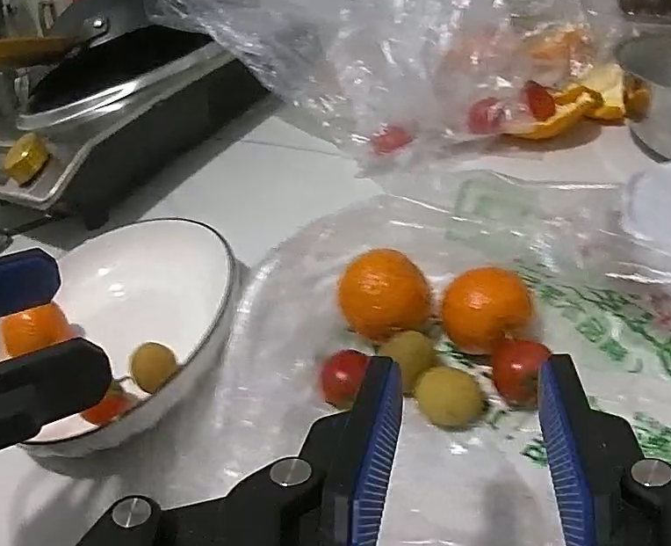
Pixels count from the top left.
Question: Depth-wise, which is further back, the point at <414, 130> or the white bowl at pixel <214, 251>?
Answer: I'd go with the point at <414, 130>.

Question: Can you tell how far the flat printed plastic bag at pixel <653, 357> is from the camera? [centimeters]
Answer: 19.8 centimetres.

Question: the depth at the point at <504, 163>? [centimeters]
Answer: Estimated at 36.3 centimetres.

Question: Range to the point at <25, 302>? [centimeters]
Answer: 15.8 centimetres from the camera.

